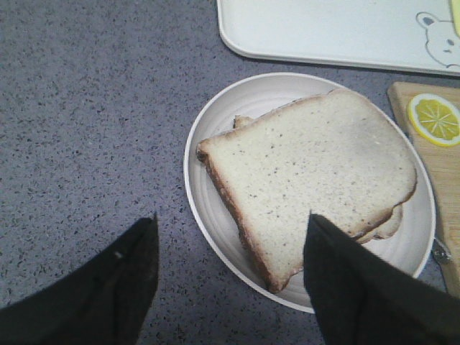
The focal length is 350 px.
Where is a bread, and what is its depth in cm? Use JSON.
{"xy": [326, 156], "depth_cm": 25.2}
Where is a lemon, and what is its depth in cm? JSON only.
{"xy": [433, 116], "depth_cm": 33.9}
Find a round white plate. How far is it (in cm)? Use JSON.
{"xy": [253, 96], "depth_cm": 31.1}
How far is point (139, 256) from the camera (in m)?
0.096
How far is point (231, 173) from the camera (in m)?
0.242
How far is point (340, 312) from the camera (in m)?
0.089
